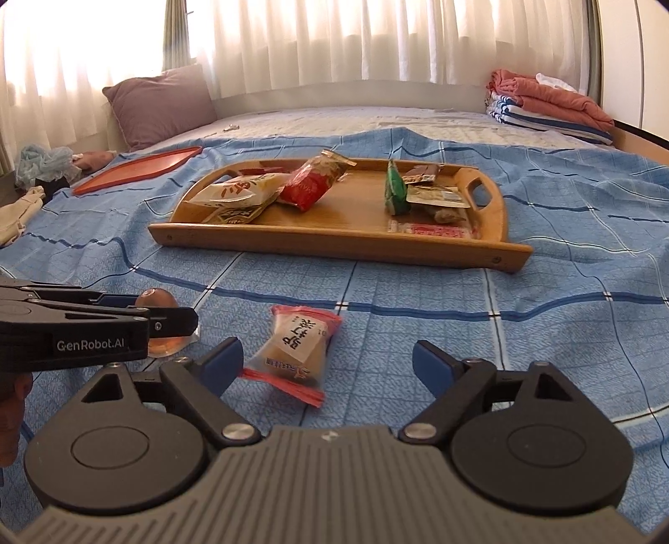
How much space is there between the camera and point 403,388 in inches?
6.17

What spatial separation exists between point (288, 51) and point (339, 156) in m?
1.469

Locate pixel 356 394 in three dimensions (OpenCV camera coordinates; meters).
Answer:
(0.014, 0.068, 0.157)

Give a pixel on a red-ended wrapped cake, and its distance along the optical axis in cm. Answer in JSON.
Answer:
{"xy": [298, 349], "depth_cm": 16.0}

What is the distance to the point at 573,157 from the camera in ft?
1.877

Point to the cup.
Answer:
(156, 299)

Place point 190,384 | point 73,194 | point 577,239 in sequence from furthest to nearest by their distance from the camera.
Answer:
point 73,194
point 577,239
point 190,384

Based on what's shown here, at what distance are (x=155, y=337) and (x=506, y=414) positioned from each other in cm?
16.6

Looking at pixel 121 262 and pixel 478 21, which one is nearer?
pixel 121 262

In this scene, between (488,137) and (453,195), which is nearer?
(453,195)

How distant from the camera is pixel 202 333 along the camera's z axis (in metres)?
0.200

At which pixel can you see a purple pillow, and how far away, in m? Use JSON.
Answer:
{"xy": [161, 104], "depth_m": 1.225}

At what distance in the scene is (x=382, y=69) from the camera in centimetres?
133.8

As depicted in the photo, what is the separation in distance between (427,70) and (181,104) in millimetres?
1268

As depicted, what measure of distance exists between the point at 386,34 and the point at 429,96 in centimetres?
40.0

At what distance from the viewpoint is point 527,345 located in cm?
16.8

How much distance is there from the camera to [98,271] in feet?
0.786

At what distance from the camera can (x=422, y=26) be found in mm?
1153

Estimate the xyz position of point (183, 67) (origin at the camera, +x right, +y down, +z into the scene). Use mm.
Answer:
(-815, -1102, 1326)

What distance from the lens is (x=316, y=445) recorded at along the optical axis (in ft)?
0.173
